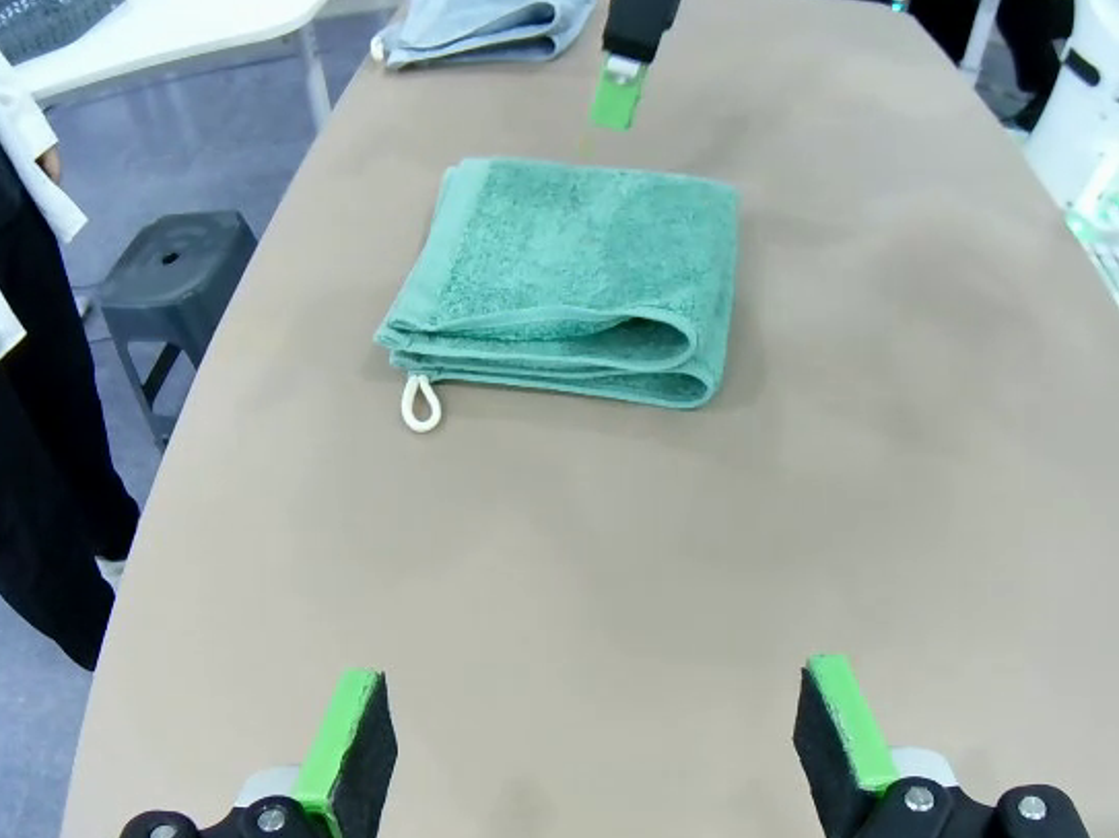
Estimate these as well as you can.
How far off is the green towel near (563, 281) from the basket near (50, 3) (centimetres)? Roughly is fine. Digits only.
108
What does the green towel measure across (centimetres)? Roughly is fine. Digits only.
17
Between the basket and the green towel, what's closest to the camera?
green towel
